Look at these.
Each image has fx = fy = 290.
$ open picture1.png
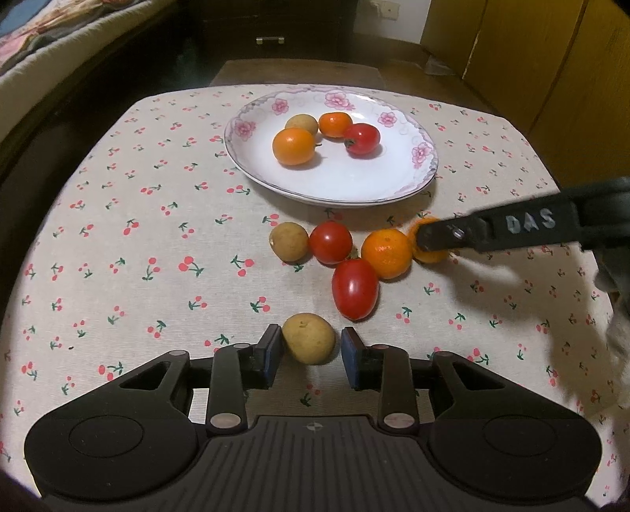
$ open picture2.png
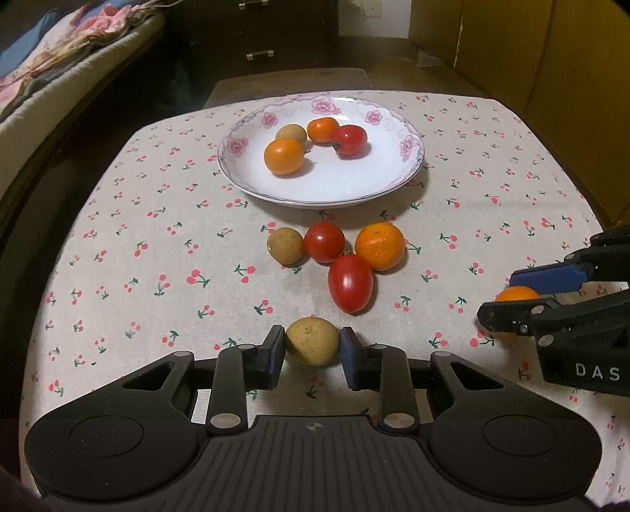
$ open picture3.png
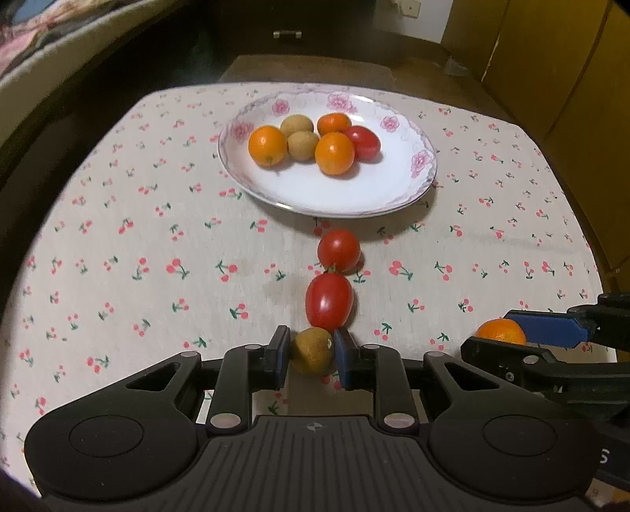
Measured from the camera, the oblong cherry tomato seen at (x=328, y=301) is 0.17 m away.
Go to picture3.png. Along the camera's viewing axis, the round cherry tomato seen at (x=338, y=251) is 0.19 m out.
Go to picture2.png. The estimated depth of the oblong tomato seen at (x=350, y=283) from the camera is 0.18 m.
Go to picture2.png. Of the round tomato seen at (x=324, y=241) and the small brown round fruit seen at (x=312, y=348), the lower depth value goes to the small brown round fruit.
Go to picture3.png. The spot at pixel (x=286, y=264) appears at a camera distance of 0.21 m.
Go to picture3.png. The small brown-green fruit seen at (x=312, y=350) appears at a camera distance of 0.15 m.
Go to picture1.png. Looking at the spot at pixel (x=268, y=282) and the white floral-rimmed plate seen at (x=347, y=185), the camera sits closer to the spot at pixel (x=268, y=282).
